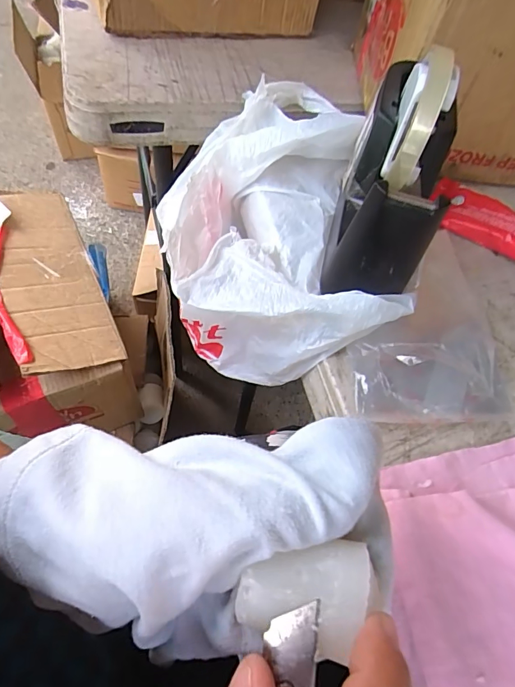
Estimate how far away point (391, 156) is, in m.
0.268
